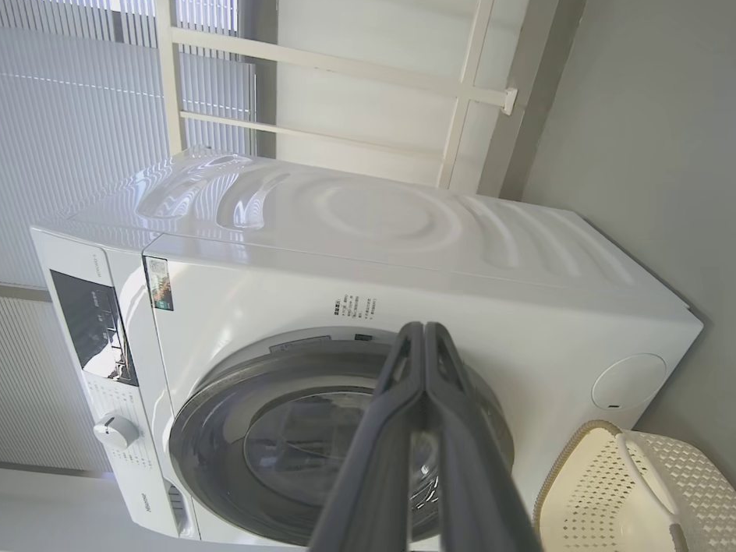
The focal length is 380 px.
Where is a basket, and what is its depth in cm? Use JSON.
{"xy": [681, 507], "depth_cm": 36.1}
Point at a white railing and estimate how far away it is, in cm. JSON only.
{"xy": [175, 36], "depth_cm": 83.7}
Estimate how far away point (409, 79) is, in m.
1.017
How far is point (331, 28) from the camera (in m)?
0.991
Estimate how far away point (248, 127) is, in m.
1.021
